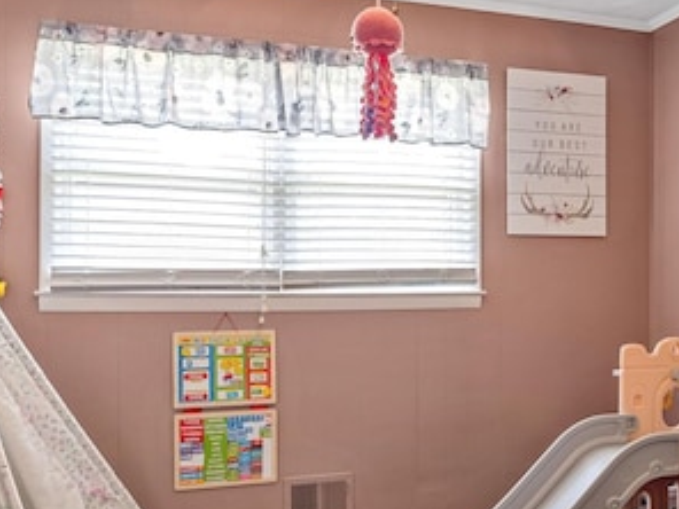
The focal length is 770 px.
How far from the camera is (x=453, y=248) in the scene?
3.74 metres

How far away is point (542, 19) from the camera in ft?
12.7

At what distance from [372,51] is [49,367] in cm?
219

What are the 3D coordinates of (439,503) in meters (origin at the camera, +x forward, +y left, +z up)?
(3.67, -0.49, -1.20)

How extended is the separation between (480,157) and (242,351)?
1479mm

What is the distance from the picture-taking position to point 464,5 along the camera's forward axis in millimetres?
3741

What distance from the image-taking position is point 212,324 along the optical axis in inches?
136

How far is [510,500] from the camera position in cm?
302

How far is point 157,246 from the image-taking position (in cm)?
344

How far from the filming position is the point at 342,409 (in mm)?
3572

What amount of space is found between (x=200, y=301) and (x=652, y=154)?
7.95 ft

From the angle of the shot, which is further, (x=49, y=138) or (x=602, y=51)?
(x=602, y=51)

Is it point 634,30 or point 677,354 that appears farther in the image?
point 634,30

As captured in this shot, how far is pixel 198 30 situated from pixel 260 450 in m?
1.86

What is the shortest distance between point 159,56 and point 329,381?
1.60 meters

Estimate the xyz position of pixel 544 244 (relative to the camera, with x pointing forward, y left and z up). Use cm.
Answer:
(384, -105, 5)

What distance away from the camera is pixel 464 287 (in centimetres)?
375

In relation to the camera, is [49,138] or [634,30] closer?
[49,138]

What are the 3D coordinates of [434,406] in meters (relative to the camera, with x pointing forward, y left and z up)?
(3.67, -0.47, -0.73)

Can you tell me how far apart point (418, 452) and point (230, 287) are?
1.18 m

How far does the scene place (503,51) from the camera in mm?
3805
